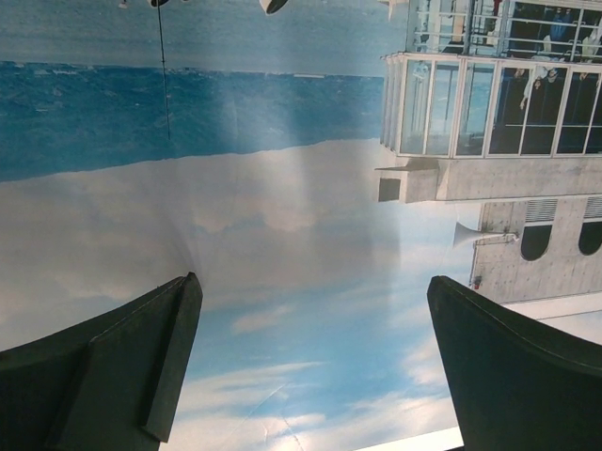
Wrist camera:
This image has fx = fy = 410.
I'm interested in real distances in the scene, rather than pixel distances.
- What distance is there between the point at (x=54, y=256) and the point at (x=395, y=219)?
- 126 millimeters
- Depth check: is the point at (x=25, y=429) in front of the point at (x=550, y=293) from the camera's point of view?
- yes
- Work out how far the point at (x=557, y=413) is from the point at (x=509, y=207).
- 127 millimeters
- How far is the point at (x=570, y=110) from me, looking through this camera?
- 169 millimeters
- I'd like the distance from the camera to the point at (x=54, y=256).
- 140 millimeters
- Is it the case that the point at (x=557, y=413) lies farther from the camera than the point at (x=509, y=207)?
- no
